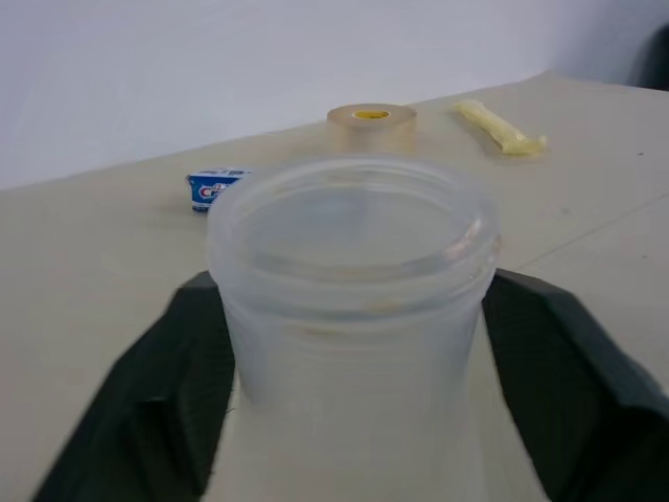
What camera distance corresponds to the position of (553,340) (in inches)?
2.66

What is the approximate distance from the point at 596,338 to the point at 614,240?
0.30m

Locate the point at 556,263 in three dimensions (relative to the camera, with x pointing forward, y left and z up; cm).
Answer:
(28.8, -15.7, -0.8)

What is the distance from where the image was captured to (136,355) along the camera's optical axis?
66 mm

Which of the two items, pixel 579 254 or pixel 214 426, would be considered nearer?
pixel 214 426

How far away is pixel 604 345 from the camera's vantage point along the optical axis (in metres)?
0.06

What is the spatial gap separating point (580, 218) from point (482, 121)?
25.6 cm

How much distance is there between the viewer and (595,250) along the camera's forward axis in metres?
0.30

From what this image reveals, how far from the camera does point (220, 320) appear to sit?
6.8cm

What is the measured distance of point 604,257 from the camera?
291mm

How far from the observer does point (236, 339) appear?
0.07 meters

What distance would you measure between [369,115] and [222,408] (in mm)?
456

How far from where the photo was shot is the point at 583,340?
6.3 cm

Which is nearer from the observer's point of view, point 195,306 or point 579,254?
point 195,306

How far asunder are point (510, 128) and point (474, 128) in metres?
0.07

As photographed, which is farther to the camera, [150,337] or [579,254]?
[579,254]

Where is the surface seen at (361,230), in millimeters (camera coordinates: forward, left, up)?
(112, -7, 6)
